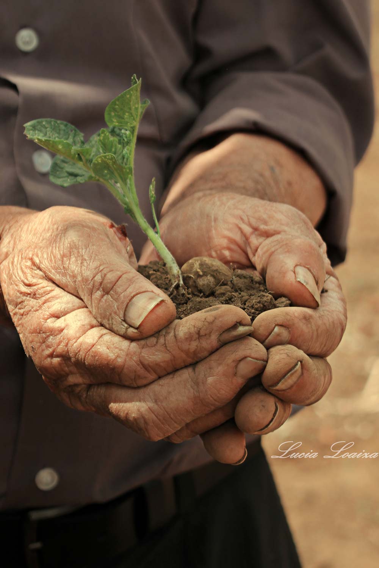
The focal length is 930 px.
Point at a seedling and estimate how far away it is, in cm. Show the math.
Location: (105, 160)
Opposite edges: (53, 119), (182, 286)
Size in pixels = √((182 - 53)² + (286 - 119)²) = 211 px
Actual size ≈ 10.0 cm
Depth = focal length · actual size / size in pixels = 930 · 10.0 / 211 = 44.1 cm
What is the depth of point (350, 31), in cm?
54.0
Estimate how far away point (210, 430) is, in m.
0.40
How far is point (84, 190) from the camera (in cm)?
48.5
